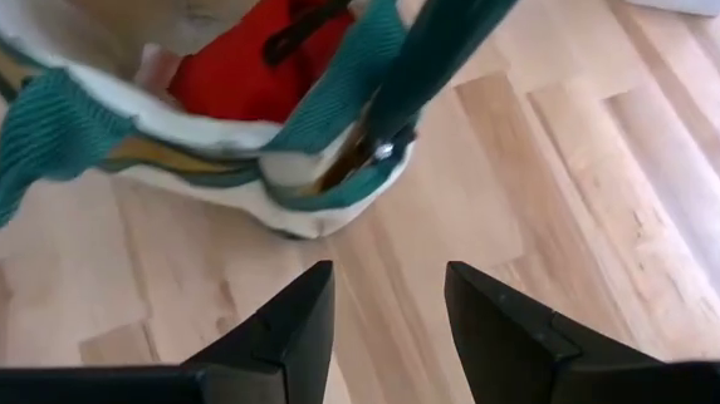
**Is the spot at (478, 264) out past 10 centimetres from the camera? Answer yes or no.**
Yes.

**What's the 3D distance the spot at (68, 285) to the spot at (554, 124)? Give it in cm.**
31.9 centimetres.

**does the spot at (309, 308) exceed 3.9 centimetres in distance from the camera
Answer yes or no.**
Yes.

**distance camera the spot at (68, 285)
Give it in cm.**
23.8 centimetres.

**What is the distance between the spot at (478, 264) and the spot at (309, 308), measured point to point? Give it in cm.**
18.5 centimetres.

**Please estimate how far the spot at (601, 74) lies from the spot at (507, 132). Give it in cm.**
8.2 centimetres.

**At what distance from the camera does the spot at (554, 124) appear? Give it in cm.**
26.8 centimetres.

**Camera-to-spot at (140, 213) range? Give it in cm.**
24.8 centimetres.

